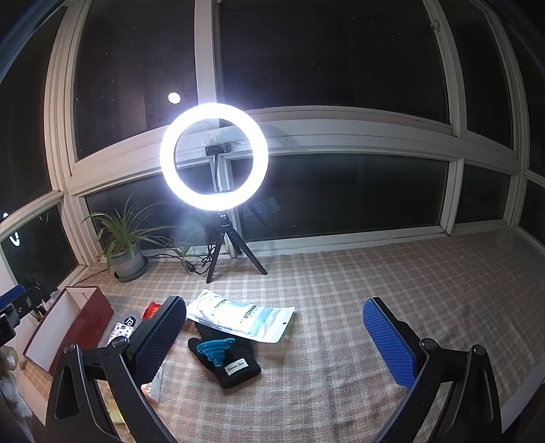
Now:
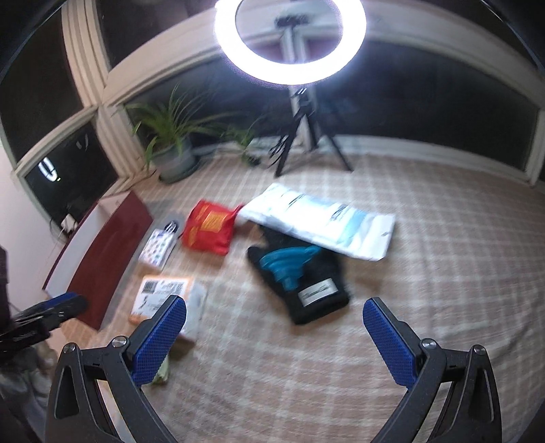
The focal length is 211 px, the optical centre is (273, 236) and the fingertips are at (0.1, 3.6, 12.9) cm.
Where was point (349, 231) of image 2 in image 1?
[257, 325]
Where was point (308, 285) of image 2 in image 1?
[230, 362]
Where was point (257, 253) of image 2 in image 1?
[195, 342]
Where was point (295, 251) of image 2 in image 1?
[217, 342]
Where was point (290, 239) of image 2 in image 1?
[217, 332]
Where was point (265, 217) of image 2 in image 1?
[198, 318]
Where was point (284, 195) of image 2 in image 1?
[212, 300]
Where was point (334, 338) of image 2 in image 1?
[252, 395]
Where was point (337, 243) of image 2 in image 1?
[247, 333]
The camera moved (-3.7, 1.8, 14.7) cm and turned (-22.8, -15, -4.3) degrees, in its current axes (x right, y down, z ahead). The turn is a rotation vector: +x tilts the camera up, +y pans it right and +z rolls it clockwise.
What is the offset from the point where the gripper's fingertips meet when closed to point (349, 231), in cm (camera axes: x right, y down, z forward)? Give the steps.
Same point in image 1: (257, 325)
Lens distortion: too large to triangulate
Depth ≈ 28.7 cm
Right of the camera ≈ 10.9 cm
Down from the camera ≈ -0.7 cm
From the fingertips = (right, down, depth) - fingertips = (10.9, -0.7, 28.7) - (0.1, 3.6, 12.9) = (10.8, -4.3, 15.8) cm
Between the fingers? no
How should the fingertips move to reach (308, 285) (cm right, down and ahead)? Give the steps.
Same point in image 1: (230, 362)
Lens distortion: too large to triangulate
Depth ≈ 25.9 cm
Right of the camera ≈ 4.5 cm
Down from the camera ≈ 6.2 cm
From the fingertips = (right, down, depth) - fingertips = (4.5, 6.2, 25.9) - (0.1, 3.6, 12.9) = (4.4, 2.6, 13.0) cm
Between the fingers? no
